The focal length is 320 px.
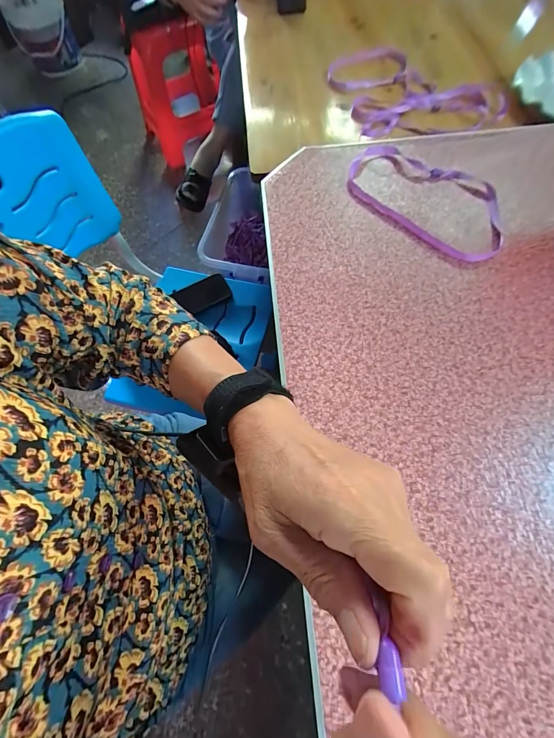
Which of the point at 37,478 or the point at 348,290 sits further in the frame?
the point at 348,290

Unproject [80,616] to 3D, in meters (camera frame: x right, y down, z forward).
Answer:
(-0.121, 0.153, 0.199)

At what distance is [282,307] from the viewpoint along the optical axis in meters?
0.363

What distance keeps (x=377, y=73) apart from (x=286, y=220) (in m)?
0.357

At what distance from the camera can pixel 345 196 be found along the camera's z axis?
42.3 centimetres

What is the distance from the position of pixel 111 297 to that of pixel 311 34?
2.265 ft

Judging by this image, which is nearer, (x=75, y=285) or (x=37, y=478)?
(x=37, y=478)

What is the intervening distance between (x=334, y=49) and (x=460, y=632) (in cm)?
93.2

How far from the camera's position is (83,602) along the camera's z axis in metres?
0.202

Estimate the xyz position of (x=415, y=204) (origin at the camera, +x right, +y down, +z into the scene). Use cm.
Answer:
(17.6, -21.0, 41.1)

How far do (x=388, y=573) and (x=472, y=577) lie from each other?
0.208 metres

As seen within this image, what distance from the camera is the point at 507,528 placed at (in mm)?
269

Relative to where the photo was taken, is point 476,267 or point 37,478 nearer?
point 37,478

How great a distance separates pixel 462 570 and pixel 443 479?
0.069m

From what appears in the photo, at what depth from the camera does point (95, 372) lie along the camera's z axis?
291 mm

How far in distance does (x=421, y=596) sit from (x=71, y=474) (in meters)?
0.197

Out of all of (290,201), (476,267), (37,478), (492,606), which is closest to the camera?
(37,478)

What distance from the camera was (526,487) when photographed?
28.1 cm

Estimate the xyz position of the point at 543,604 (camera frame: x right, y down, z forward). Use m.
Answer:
(0.205, 0.181, 0.248)

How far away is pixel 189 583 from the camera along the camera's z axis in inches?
13.10

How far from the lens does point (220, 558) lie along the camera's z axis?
42.5cm

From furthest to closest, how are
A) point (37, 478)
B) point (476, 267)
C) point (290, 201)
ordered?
point (290, 201), point (476, 267), point (37, 478)

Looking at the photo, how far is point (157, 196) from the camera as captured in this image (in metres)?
1.477
